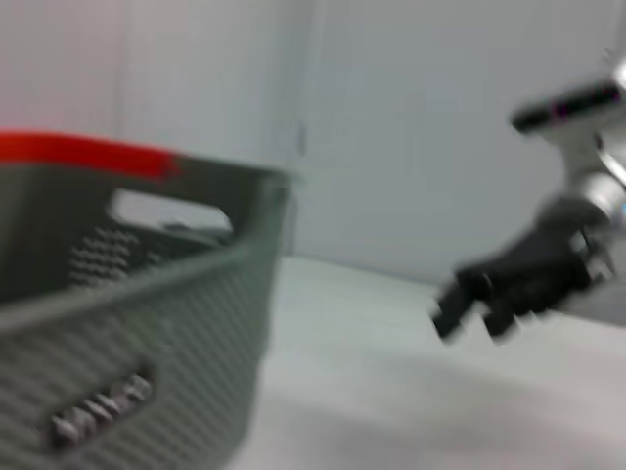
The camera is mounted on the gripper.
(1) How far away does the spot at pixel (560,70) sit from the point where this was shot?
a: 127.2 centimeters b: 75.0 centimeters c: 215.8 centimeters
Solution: b
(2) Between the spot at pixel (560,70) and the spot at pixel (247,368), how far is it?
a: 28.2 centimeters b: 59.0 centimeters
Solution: b
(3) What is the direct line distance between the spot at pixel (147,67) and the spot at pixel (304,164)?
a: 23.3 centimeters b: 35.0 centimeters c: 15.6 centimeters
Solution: b
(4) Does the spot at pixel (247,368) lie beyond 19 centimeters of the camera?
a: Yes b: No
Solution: a
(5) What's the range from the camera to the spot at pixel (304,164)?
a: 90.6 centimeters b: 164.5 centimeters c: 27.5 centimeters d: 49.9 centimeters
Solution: a
